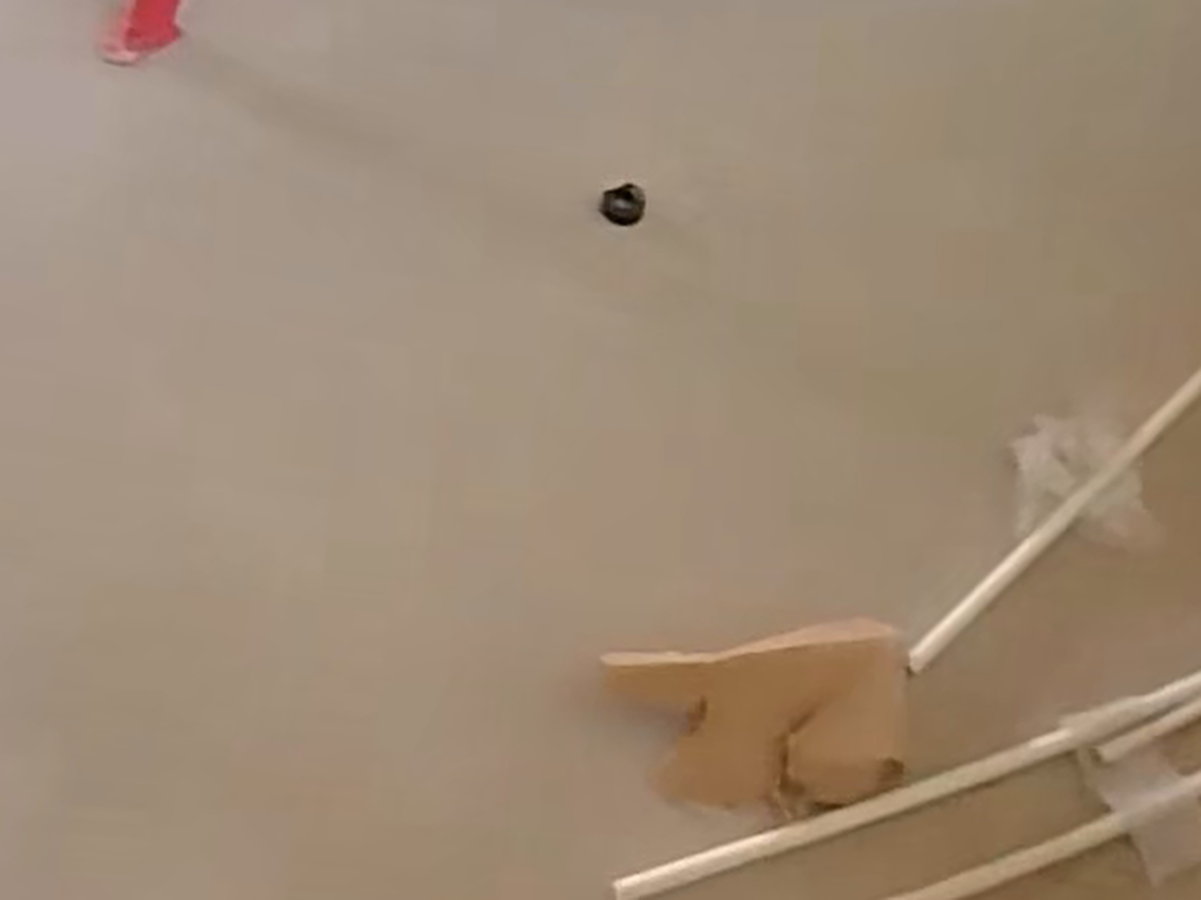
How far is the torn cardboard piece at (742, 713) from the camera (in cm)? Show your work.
Edges: (609, 692), (907, 649)
Real size: about 30.5 cm
Size in the image = sqrt((907 - 609)^2 + (692 - 649)^2) = 301 px
Focal length: about 1270 px
Depth = focal length * real size / size in the image = 1270 * 30.5 / 301 = 128.7 cm
